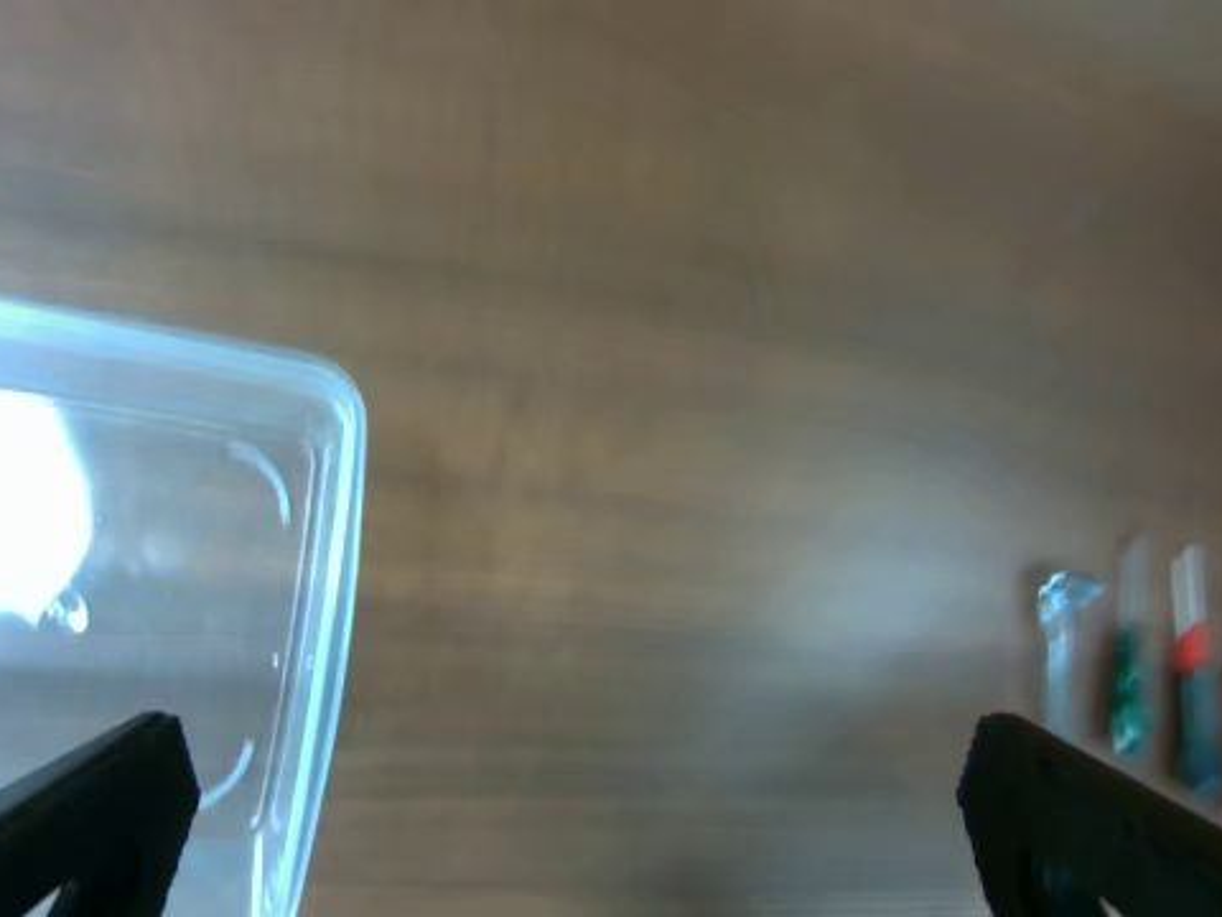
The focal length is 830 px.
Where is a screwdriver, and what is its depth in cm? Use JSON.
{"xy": [1190, 648], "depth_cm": 50.1}
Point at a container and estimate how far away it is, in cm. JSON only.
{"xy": [64, 482], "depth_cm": 32.5}
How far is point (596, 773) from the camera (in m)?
0.377
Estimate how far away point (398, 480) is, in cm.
36.5
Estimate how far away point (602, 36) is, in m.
0.425
